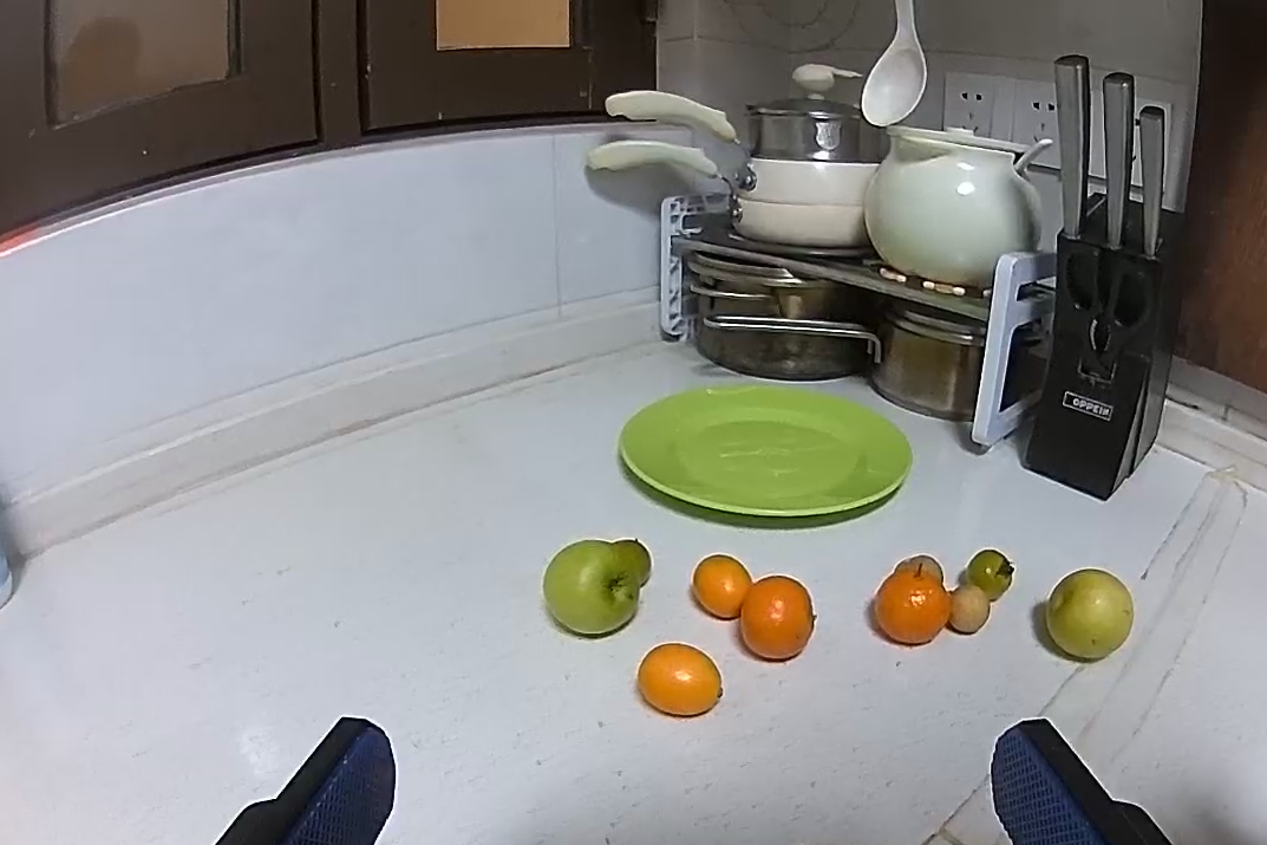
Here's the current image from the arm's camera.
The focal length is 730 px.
Q1. Imagine arms parked at each side of the frame. Which arm, left or right, would need to stretch less to reach the white pot at (x=953, y=203)?
A1. Right

Q2. After a quarter turn to the right, which edge would the white pot at (x=953, y=203) be closer to, the top or bottom?
A2. Bottom

